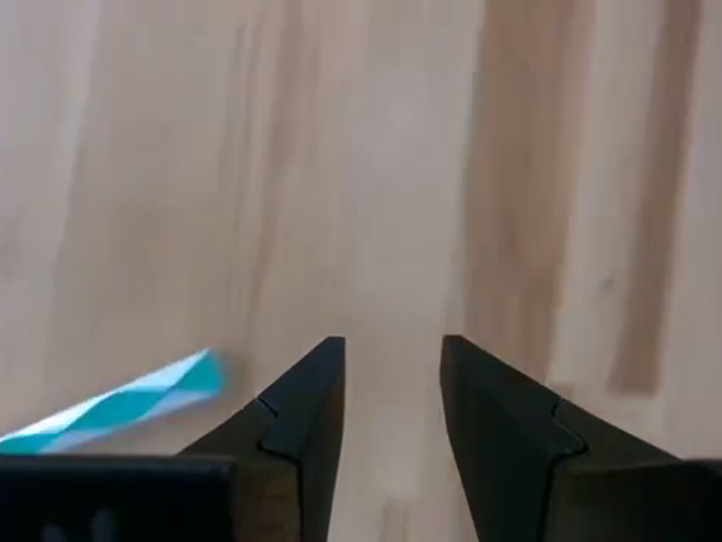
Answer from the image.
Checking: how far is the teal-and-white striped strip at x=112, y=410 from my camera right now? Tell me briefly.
About 154 mm from the camera.
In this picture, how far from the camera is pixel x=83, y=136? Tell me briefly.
164 mm from the camera.
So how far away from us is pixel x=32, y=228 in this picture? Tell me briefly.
Close to 161 mm.
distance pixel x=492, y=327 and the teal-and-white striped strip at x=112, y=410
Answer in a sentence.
It comes to 132 mm.
